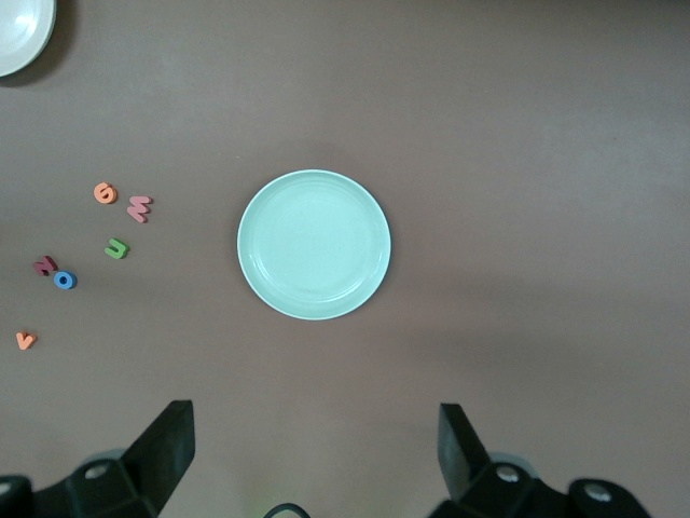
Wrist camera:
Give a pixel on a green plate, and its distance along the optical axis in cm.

<314, 245>, 56.3 cm

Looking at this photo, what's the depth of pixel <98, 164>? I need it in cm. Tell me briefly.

Looks like 54.7 cm.

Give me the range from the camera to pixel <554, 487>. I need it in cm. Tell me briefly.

Approximately 64.6 cm.

